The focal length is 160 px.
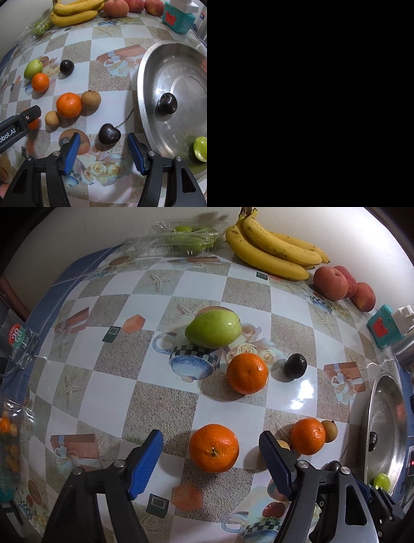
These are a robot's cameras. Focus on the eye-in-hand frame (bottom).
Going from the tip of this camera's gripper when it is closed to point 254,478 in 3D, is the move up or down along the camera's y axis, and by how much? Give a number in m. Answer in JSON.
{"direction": "down", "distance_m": 0.051}

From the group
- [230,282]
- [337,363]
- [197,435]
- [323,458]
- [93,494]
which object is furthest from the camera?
[230,282]

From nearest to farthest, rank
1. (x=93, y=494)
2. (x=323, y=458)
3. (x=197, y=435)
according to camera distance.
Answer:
(x=93, y=494), (x=197, y=435), (x=323, y=458)

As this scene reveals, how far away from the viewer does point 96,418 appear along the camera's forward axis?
0.459 ft

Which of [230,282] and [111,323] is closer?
[111,323]

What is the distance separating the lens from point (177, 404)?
0.149 metres

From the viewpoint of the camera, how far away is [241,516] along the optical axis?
0.118 m

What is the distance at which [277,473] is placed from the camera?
7.8 cm

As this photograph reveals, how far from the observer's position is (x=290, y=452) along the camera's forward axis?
82mm

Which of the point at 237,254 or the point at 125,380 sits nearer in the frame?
the point at 125,380

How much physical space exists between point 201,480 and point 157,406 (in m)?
0.082

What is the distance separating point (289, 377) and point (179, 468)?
147 mm

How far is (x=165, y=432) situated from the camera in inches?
5.56

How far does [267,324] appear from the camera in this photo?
0.177 m

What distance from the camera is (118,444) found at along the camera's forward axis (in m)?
0.134

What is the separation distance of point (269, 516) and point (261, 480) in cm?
4.7

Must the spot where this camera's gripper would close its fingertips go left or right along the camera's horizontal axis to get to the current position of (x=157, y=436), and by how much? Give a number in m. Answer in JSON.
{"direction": "left", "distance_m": 0.035}

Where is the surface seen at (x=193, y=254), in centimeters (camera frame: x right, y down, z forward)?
(-3.1, -25.7, 21.9)

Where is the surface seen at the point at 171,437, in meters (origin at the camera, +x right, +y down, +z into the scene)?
(-0.036, 0.045, 0.140)

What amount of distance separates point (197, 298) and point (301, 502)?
0.224 metres

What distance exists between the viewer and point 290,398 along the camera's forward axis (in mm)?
155

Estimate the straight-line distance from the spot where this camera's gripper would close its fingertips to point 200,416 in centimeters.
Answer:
2.1

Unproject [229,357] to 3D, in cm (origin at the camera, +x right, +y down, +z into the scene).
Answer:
(2.1, -3.3, 16.4)

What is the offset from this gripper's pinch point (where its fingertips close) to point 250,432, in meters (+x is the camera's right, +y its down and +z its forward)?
(0.039, 0.007, 0.014)

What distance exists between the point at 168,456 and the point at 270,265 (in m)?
0.314

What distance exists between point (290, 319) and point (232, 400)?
0.140 meters
